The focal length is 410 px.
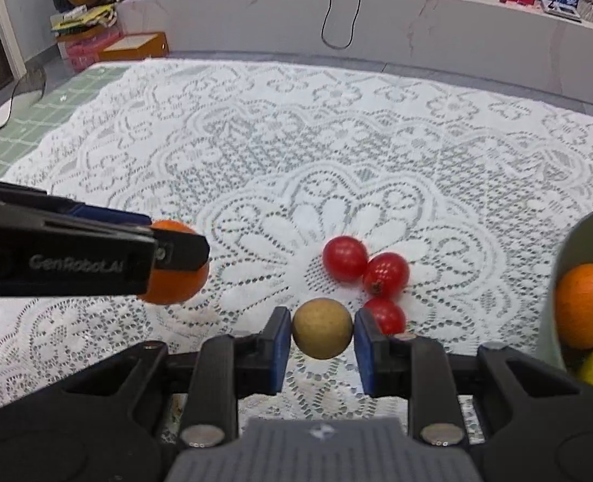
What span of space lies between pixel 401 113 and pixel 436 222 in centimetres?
17.4

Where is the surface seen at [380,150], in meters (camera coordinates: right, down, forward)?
(0.080, -0.086, 0.379)

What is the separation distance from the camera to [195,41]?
1731mm

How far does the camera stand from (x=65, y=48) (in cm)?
186.0

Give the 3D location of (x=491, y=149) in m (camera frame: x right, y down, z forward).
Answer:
(0.194, -0.090, 0.370)

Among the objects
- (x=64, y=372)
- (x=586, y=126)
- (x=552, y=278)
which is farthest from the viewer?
(x=586, y=126)

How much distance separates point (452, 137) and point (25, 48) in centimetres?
282.6

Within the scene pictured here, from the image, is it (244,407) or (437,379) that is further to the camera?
(244,407)

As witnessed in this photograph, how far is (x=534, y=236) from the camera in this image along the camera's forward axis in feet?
0.941

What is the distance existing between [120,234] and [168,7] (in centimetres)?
195.1

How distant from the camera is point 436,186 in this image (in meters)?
0.337

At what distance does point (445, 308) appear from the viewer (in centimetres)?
25.3

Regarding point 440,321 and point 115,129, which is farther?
point 115,129

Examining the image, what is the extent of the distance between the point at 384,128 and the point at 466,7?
1.168m

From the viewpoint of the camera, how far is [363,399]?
0.721ft

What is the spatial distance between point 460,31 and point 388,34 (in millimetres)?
275

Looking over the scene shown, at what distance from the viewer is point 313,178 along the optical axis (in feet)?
1.184

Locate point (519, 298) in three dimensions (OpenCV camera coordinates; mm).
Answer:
(152, 41, 250)

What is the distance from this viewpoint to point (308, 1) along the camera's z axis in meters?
1.402

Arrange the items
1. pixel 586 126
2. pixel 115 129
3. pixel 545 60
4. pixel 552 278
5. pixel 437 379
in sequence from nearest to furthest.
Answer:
pixel 437 379 → pixel 552 278 → pixel 586 126 → pixel 115 129 → pixel 545 60

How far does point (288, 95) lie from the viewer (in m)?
0.477

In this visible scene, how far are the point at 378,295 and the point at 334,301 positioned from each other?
10.6 centimetres
